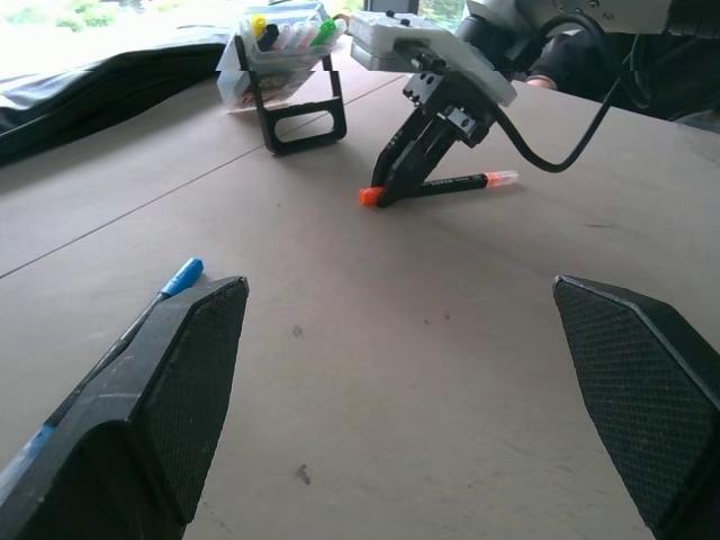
Work out how far the orange-ended pen near column 450, row 185 is from the camera's viewpoint. (Unit: millimeters)
About 344 millimetres.
between the point at column 411, row 486 and the point at column 156, row 246 which is further from camera
The point at column 156, row 246.
What's the length of the vector from the point at column 297, row 240 to the orange-ended pen near column 450, row 185? (Unit: millimeters)
About 131 millimetres.
how far is the point at column 370, row 359 from the point at column 411, row 336 in real life
(Unit: millimeters)
About 27 millimetres.
please estimate depth for the point at column 305, row 250
(Unit: millimeters)
About 282 millimetres.
